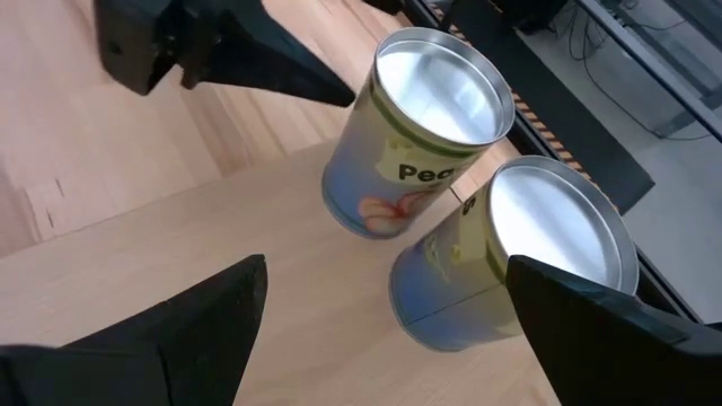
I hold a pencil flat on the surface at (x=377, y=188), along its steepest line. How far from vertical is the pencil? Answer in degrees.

Approx. 1 degree

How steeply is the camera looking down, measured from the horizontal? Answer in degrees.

Approx. 56 degrees

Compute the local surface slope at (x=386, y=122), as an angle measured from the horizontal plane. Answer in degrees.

Approx. 89 degrees

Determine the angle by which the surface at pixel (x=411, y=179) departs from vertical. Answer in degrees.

Approx. 0 degrees

